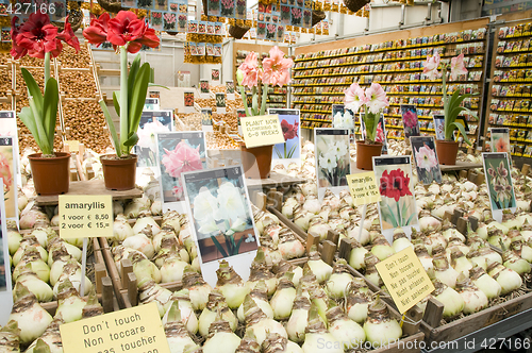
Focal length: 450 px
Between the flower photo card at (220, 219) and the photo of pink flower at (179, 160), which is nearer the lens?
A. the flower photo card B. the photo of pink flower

A. the flower photo card

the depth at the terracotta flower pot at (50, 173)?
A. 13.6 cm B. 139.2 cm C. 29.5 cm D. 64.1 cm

B. 139.2 cm

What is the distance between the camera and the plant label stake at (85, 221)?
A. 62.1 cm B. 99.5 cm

B. 99.5 cm

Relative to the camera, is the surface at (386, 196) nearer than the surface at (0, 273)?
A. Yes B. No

B. No

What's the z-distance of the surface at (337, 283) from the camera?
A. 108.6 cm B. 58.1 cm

A. 108.6 cm

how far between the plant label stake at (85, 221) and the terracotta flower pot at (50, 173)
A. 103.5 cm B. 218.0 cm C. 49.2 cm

C. 49.2 cm

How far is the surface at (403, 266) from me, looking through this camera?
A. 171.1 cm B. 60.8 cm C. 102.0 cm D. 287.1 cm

C. 102.0 cm

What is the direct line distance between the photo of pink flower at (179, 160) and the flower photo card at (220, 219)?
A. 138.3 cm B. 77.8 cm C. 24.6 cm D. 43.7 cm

D. 43.7 cm

